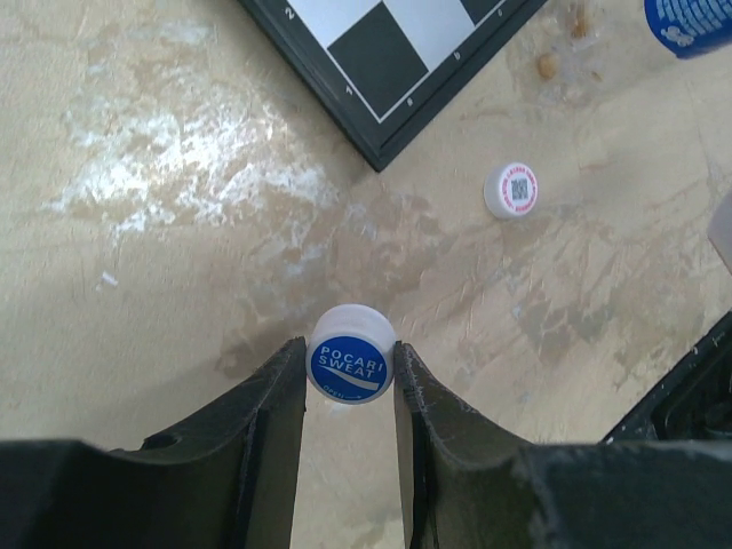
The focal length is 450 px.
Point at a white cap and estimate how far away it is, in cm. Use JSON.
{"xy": [349, 365], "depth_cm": 14.3}
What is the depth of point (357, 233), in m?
0.210
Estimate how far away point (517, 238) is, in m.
0.257
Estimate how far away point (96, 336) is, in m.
0.164
